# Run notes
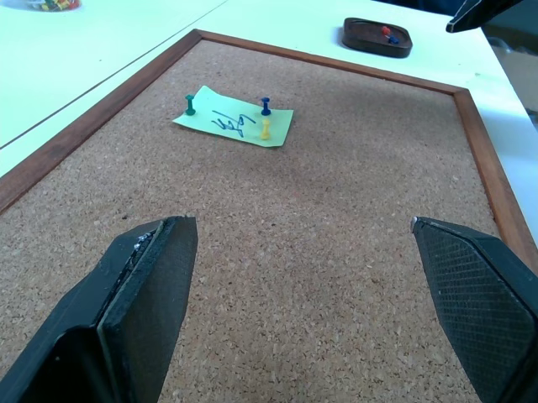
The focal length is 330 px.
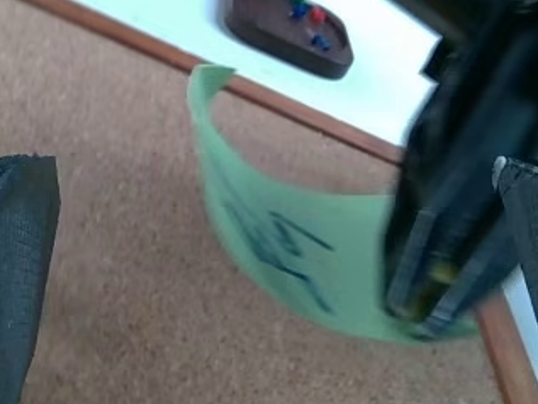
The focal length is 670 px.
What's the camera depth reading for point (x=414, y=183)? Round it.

12 centimeters

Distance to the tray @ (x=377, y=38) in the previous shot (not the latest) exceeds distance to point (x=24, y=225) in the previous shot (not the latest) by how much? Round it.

26 centimeters

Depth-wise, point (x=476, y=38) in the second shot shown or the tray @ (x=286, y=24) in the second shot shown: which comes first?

point (x=476, y=38) in the second shot shown

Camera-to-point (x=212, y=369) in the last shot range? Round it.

20 centimeters

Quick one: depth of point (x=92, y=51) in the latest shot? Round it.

30 centimeters

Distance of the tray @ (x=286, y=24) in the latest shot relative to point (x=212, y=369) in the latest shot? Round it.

29 centimeters

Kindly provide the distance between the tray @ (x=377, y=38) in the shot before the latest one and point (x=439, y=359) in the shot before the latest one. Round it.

40 centimeters

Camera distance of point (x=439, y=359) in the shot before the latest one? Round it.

14 centimeters

